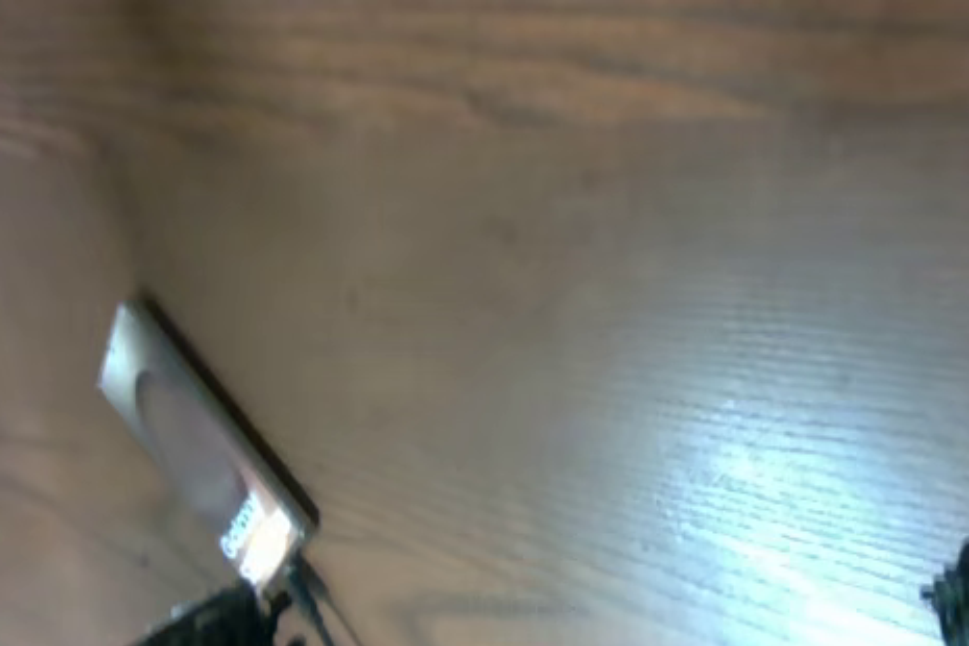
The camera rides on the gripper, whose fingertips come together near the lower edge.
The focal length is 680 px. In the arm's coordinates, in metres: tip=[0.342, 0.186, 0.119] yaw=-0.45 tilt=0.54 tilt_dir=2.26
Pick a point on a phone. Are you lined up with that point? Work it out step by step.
Phone: pixel (230, 478)
Spot straight below the gripper: (788, 410)
Offset right in the image ≈ -0.272 m
Offset up in the image ≈ -0.071 m
Image right, in the arm's axes = (cos(yaw), sin(yaw)) = (cos(-0.45), sin(-0.45)) = (0.900, -0.435)
Image up, in the arm's axes = (-sin(yaw), cos(yaw)) = (0.435, 0.900)
Move = offset right × image right + offset up × image up = -0.272 × (0.900, -0.435) + (-0.071) × (0.435, 0.900) = (-0.276, 0.054) m
Target = tip + move = (0.342, 0.186) + (-0.276, 0.054) = (0.066, 0.240) m
Length of the move = √((-0.276)² + 0.054²) = 0.281 m
Lined up (within 0.02 m)? 0.281 ≥ 0.02, so no
